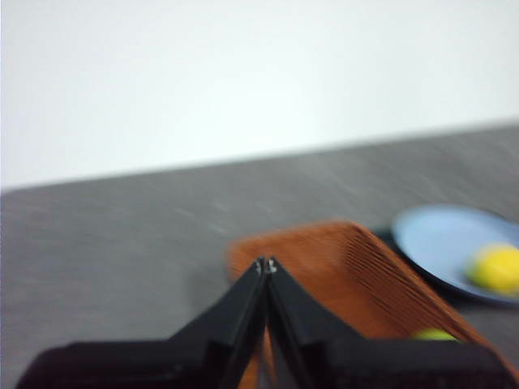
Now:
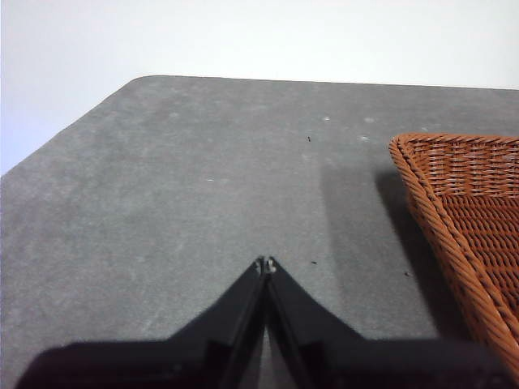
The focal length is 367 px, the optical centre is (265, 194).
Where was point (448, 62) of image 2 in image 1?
[276, 133]
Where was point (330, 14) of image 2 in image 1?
[169, 111]
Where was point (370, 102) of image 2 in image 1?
[219, 183]
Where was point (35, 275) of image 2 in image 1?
out of view
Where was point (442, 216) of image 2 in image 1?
hidden
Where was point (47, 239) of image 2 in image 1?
out of view
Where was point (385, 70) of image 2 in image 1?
[228, 147]
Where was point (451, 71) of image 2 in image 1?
[280, 139]
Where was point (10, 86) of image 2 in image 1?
out of view
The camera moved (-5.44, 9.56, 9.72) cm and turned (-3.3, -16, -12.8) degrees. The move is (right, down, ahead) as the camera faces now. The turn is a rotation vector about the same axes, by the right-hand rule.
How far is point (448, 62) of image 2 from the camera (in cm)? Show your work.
In image 1: (276, 133)
Lens distortion: small
With the camera's turn undone = (276, 133) rotated by (3.3, 16, 12.8) degrees = (399, 123)
Shift in y = 123 - 62 = 61 px
Pixels from centre = 123 - 194 = -71 px
Depth = (focal length × move down - pixels from centre × move ahead) / shift = (367 × 9.56 - (-71) × 9.72) / 61 = (3508.52 - (-690.12)) / 61 = 4198.64 / 61 = 68.8 cm
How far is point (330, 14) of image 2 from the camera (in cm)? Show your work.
In image 1: (169, 111)
Lens distortion: small
With the camera's turn undone = (169, 111) rotated by (3.3, 16, 12.8) degrees = (295, 83)
Shift in y = 83 - 14 = 69 px
Pixels from centre = 83 - 194 = -111 px
Depth = (focal length × move down - pixels from centre × move ahead) / shift = (367 × 9.56 - (-111) × 9.72) / 69 = (3508.52 - (-1078.92)) / 69 = 4587.44 / 69 = 66.5 cm
